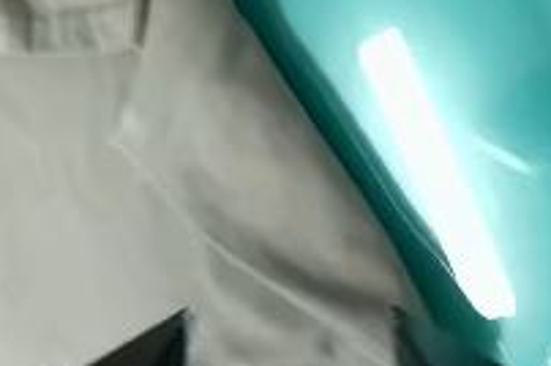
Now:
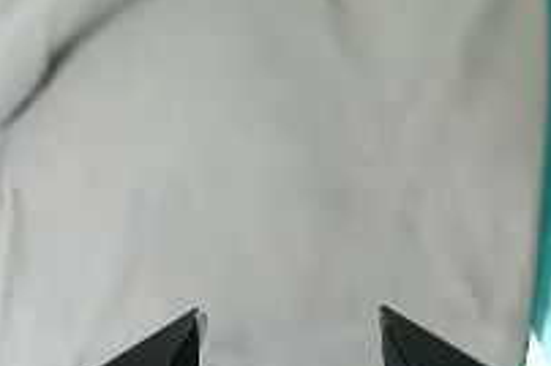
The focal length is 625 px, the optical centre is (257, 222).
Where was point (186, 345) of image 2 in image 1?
on the gripper
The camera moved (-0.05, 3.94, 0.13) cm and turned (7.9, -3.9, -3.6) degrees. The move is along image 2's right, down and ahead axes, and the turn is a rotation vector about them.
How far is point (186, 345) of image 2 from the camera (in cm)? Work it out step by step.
Match in image 1: it moves with the camera, so can't triangulate
Depth ~ 17.5 cm
